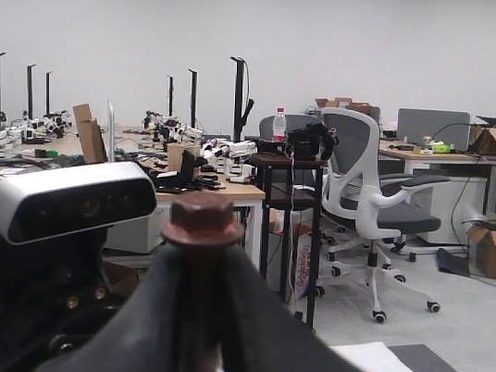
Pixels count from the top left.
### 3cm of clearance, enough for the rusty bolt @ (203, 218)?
Yes

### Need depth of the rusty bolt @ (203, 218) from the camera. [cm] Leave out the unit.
10.6

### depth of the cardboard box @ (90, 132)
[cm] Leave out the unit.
216.9

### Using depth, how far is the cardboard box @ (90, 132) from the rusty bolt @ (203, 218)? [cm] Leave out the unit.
213.3

